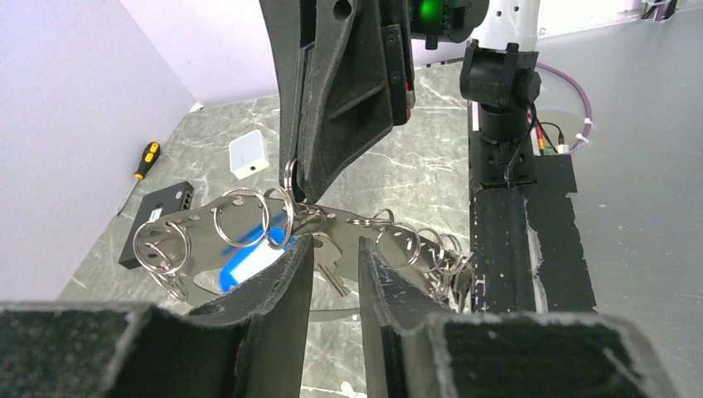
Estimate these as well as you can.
[request] How much extra distance from the camera does point 216,84 have compared with point 578,177? Give it in mm. Leave out the unit.
[reply] 466
[request] How much extra distance from the camera does point 84,278 have compared with point 326,76? Give it in mm. Leave out the unit.
[reply] 494
[request] How much extra distance from the camera does point 144,97 have compared with point 259,299? Give it in mm. Leave out the unit.
[reply] 738
